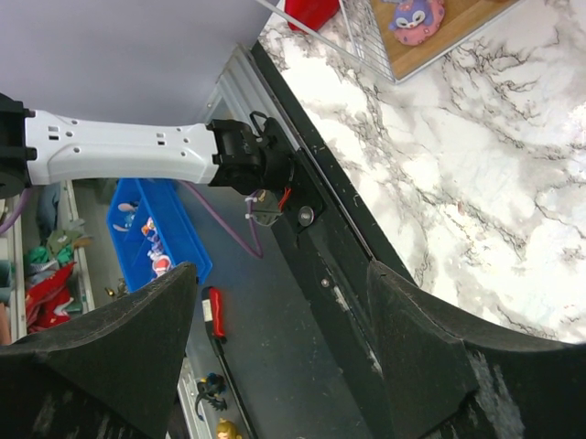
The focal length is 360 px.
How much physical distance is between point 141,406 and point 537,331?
1.174 feet

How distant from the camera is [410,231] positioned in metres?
0.422

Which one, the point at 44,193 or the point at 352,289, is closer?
the point at 352,289

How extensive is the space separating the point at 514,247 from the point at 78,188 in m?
3.256

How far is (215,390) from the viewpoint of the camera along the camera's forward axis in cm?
65.9

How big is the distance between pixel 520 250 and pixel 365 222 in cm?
18.1

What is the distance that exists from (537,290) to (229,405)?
54.5 cm

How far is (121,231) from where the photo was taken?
88.4 centimetres

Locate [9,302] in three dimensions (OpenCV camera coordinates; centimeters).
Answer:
(-141.1, 40.0, 175.3)

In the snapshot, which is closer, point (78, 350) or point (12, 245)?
point (78, 350)

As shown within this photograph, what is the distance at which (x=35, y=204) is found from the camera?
255.0 cm

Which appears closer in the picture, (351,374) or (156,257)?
(351,374)

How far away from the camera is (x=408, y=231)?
42.4 centimetres

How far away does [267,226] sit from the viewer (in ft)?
1.967

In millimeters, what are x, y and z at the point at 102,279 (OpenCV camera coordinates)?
(-1234, 371, 2277)

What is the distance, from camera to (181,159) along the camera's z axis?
0.426 m

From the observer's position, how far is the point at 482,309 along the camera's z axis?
36.3cm
